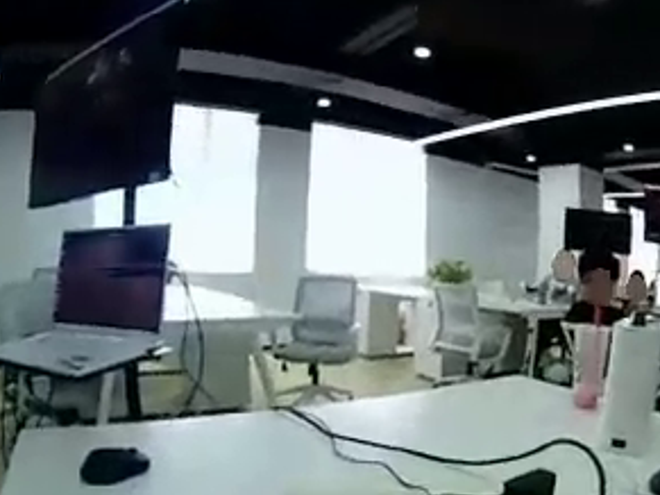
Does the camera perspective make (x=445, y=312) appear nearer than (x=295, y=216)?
Yes

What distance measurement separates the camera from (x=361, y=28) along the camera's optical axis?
3.657m

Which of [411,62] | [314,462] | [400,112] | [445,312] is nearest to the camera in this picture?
[314,462]

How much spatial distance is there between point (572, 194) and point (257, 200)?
416.3 cm

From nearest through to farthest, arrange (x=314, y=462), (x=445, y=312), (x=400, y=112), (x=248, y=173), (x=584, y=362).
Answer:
1. (x=314, y=462)
2. (x=584, y=362)
3. (x=445, y=312)
4. (x=248, y=173)
5. (x=400, y=112)

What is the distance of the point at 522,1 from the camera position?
286.5 centimetres

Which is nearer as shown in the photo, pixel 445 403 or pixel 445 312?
pixel 445 403

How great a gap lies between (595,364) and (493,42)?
11.159 ft

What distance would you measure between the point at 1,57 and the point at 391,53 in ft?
11.786

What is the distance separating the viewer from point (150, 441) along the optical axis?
2.225 ft

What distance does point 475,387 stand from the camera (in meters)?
1.102

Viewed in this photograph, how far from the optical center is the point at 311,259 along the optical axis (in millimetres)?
5297

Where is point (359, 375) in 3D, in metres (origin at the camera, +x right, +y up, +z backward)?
(0.256, -1.092, -3.995)

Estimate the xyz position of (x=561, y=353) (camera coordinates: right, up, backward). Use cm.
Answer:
(182.8, -77.6, -339.7)

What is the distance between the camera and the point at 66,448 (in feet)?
2.006

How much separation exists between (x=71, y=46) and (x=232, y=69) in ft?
4.937

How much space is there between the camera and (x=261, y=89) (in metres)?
5.038

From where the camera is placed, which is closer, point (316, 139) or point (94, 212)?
point (94, 212)

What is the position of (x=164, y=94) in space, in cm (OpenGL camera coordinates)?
(-28.8, 27.9, -78.6)

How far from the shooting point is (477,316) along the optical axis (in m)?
3.460

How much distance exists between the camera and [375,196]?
5764 mm

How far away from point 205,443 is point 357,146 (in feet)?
17.307

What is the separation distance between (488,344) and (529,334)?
15.89 inches
